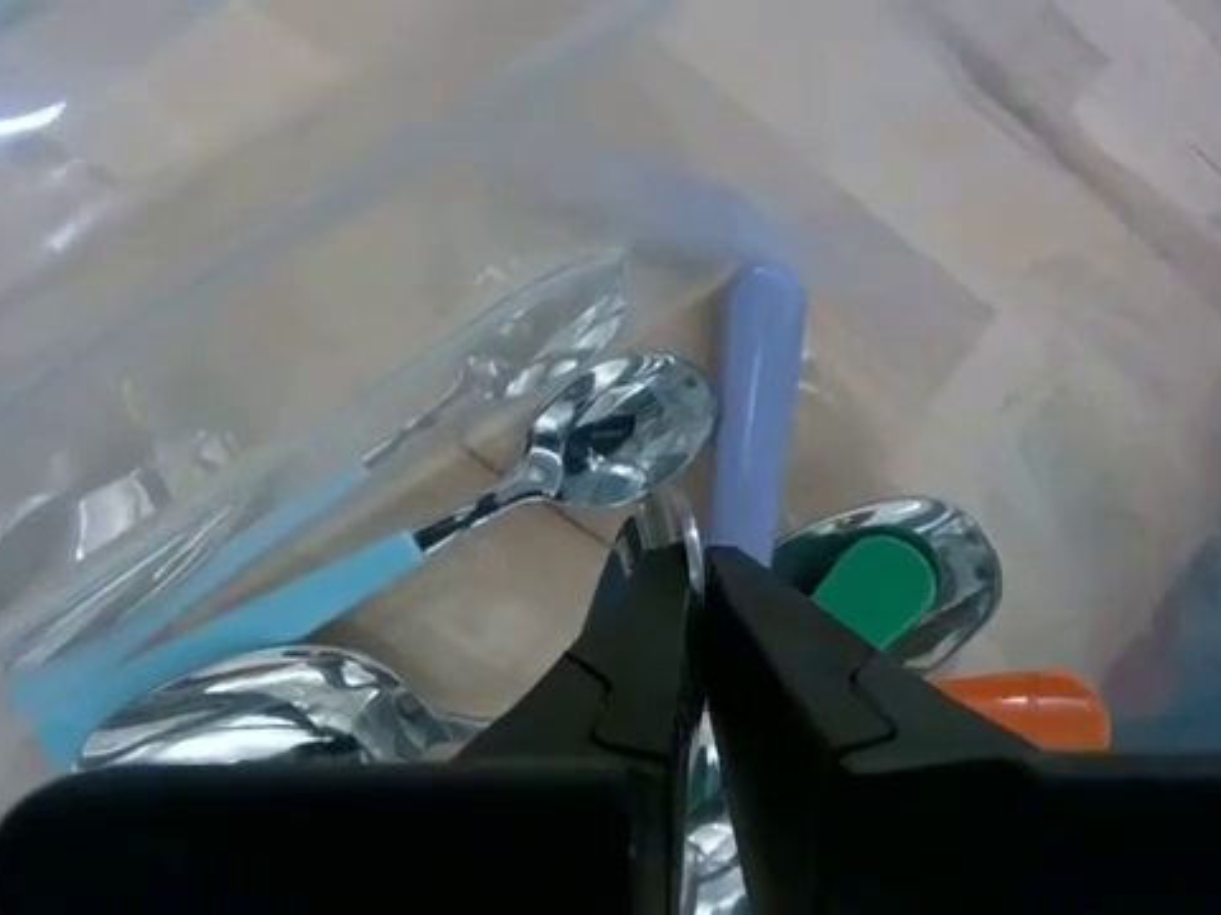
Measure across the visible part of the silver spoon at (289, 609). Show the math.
Physical span ≈ 17.7 cm
Opposite edges: (43, 743), (709, 382)
Span in the image = sqrt((709 - 43)^2 + (743 - 382)^2) = 758 px
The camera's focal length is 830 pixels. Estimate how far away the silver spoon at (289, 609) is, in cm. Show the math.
Depth = focal length * physical span / span in the image = 830 * 17.7 / 758 = 19.4 cm
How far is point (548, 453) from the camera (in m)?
0.19
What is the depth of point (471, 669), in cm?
20.0
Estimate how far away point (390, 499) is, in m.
0.20
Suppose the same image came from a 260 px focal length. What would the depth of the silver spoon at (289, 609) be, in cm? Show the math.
Depth = focal length * physical span / span in the image = 260 * 17.7 / 758 = 6.1 cm
